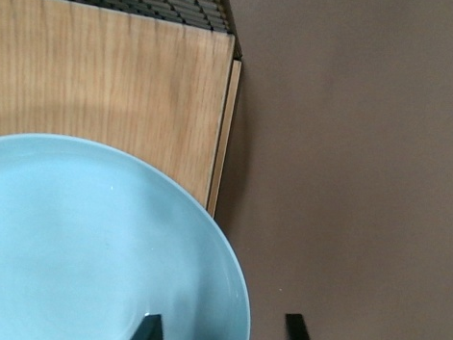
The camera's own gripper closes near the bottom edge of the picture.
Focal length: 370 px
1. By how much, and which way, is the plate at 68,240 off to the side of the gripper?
Left by 8 centimeters.
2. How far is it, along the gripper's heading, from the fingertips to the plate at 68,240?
3 centimeters.
